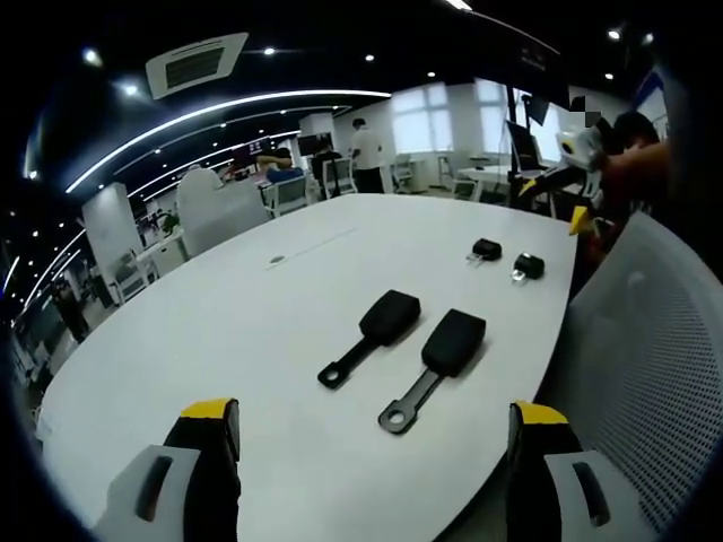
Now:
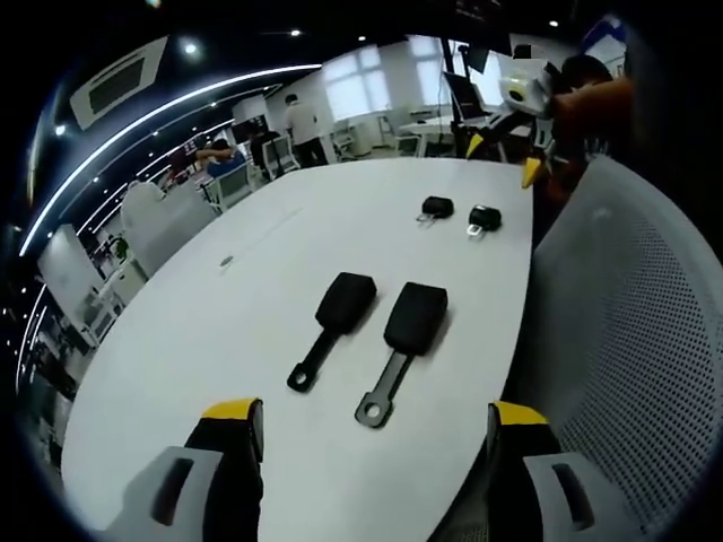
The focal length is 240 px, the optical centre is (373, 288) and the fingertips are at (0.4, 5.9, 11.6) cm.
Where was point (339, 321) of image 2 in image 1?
[380, 332]
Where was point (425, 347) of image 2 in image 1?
[458, 369]
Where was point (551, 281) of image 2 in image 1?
[582, 337]
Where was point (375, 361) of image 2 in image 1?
[407, 375]
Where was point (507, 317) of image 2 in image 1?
[537, 355]
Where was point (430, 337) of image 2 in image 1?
[464, 361]
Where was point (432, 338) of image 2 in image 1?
[465, 362]
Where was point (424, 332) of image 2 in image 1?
[459, 356]
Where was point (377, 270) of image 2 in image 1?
[424, 294]
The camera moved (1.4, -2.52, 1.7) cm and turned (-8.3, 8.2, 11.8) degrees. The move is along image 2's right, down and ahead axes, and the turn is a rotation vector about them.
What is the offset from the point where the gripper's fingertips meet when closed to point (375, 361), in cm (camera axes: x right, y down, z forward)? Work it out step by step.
Same point in image 1: (407, 375)
Lens distortion: small
With the camera's turn undone = (407, 375) rotated by (8.3, -8.2, -11.8) degrees = (385, 332)
Disparity in y = 332 - 361 = -29 px
Pixels from centre = 332 - 288 = 44 px
Depth = (focal length * move down - pixels from centre * move ahead) / disparity = (240 * (-2.52) - 44 * 1.7) / (-29) = (-604.8 - 74.8) / (-29) = -679.6 / (-29) = 23.4 cm
Right of the camera ~ 0.2 cm
Down from the camera ~ 7.4 cm
From the fingertips = (right, down, depth) - fingertips = (0.2, 7.4, 23.4) - (0.4, 5.9, 11.6) = (-0.2, 1.5, 11.8) cm
Between the fingers? no
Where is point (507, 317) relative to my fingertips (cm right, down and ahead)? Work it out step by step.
Same point in image 1: (537, 355)
Lens distortion: too large to triangulate
Depth by eye ~ 23.2 cm
Right of the camera ~ 14.7 cm
Down from the camera ~ 3.2 cm
From the fingertips = (right, down, depth) - fingertips = (14.7, 3.2, 23.2) - (0.4, 5.9, 11.6) = (14.3, -2.7, 11.6) cm
Between the fingers? no
